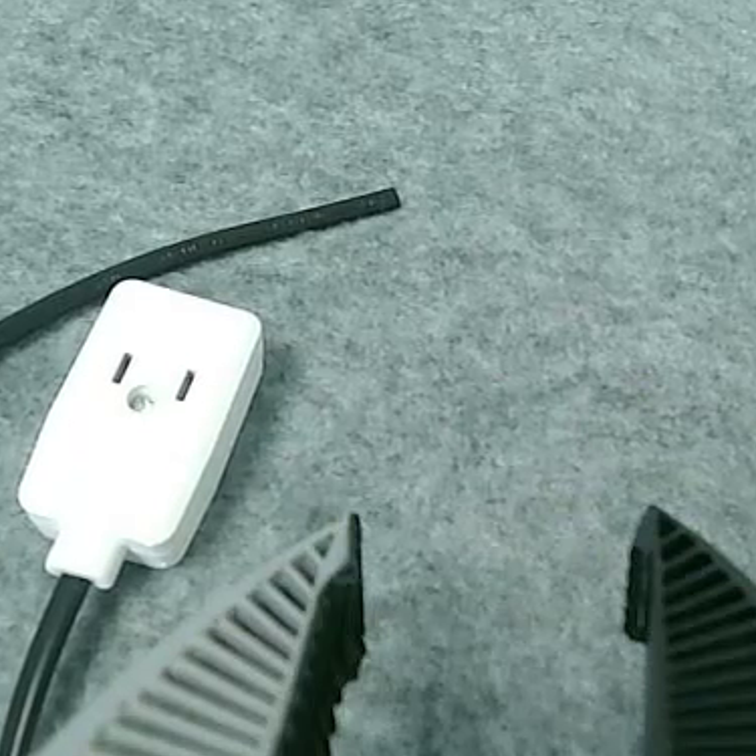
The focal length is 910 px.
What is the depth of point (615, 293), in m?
0.218
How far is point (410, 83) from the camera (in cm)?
24.2
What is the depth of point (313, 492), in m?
0.179
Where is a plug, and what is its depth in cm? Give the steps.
Location: (144, 420)
Opposite edges: (81, 578), (193, 297)
Apparent size = √((193 - 81)² + (578 - 297)²) = 302 px
Real size ≈ 5.4 cm
Depth = focal length × real size / apparent size = 910 × 5.4 / 302 = 16.3 cm
